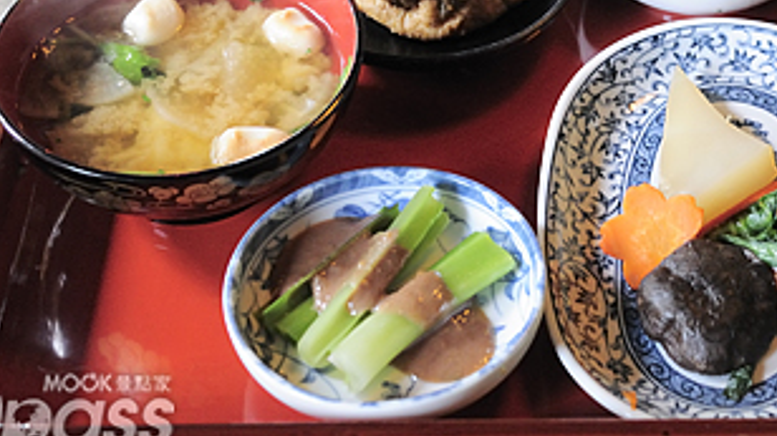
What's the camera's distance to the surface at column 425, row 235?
0.623m from the camera.
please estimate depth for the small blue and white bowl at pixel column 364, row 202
Around 0.636m.
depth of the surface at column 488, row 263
About 0.612m from the camera.
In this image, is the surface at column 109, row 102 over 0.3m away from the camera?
yes
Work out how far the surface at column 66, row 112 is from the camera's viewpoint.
About 0.637m.
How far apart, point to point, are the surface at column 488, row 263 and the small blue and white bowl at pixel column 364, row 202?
About 0.050m apart.
